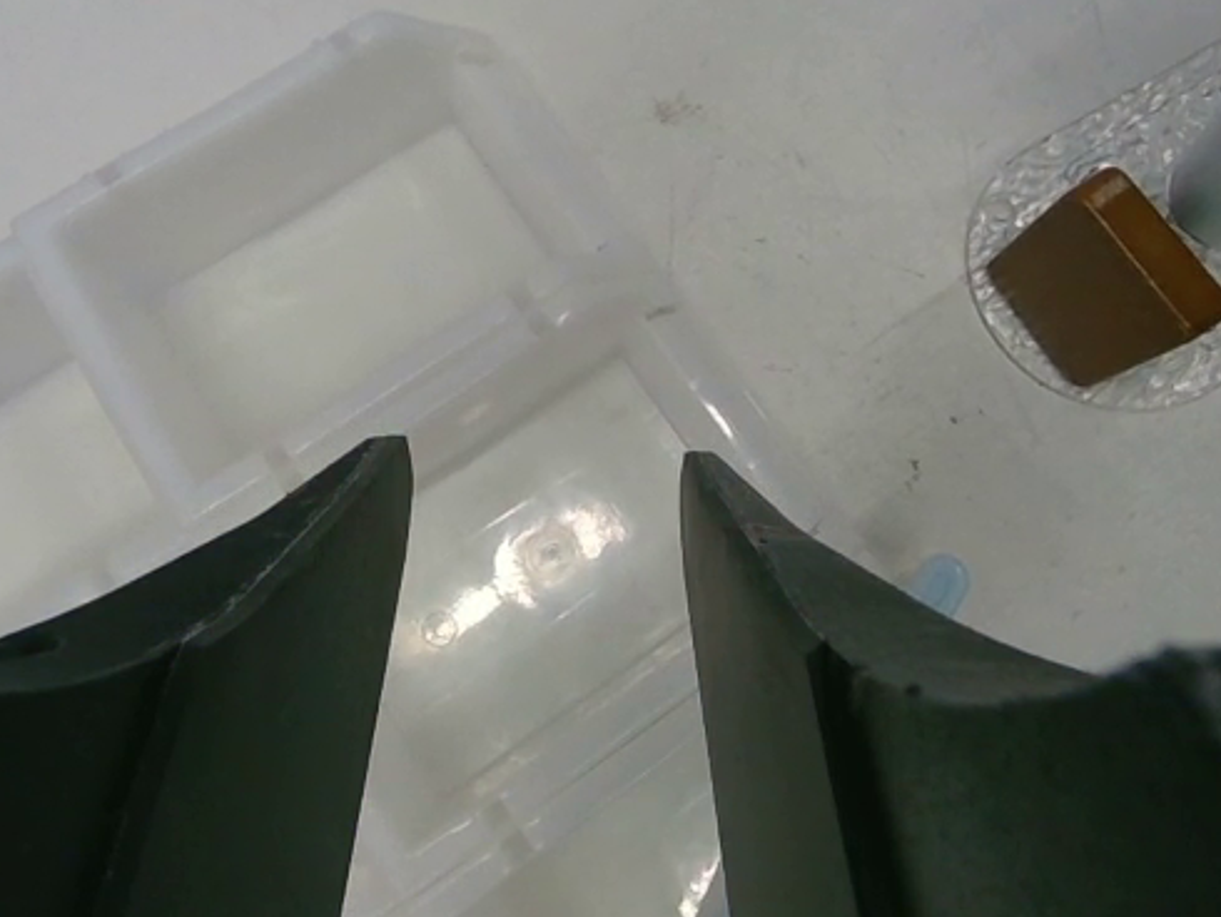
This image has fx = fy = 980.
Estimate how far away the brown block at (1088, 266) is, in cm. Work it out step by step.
True span ≈ 5.9 cm
Edges: (1044, 212), (1160, 352)
Span in pixels = √((1160 - 1044)² + (352 - 212)²) = 182 px
Distance from the camera = focal length × true span / span in pixels = 980 × 5.9 / 182 = 31.8 cm
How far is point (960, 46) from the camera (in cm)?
41.2
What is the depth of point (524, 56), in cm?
41.7
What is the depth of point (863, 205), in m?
0.397
